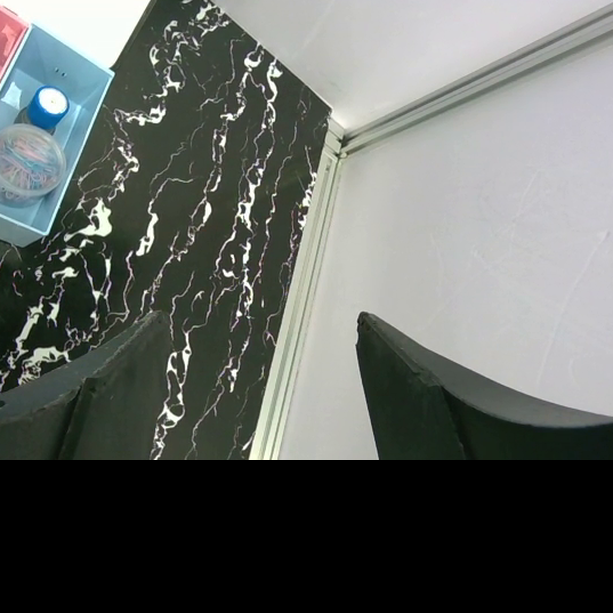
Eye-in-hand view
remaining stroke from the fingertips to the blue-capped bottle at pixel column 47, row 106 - 260mm
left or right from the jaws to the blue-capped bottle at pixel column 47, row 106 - left
